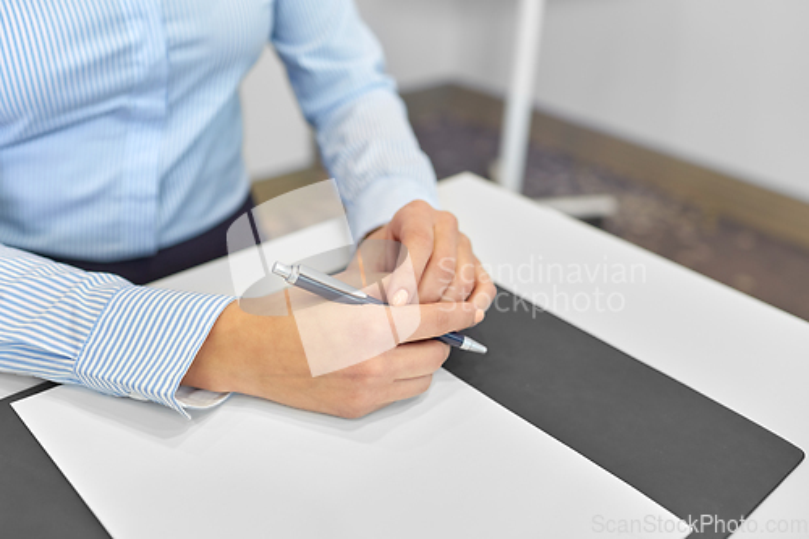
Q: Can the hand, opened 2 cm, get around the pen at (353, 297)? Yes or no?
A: Yes
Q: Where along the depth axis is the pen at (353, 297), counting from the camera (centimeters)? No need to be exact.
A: Around 63 cm.
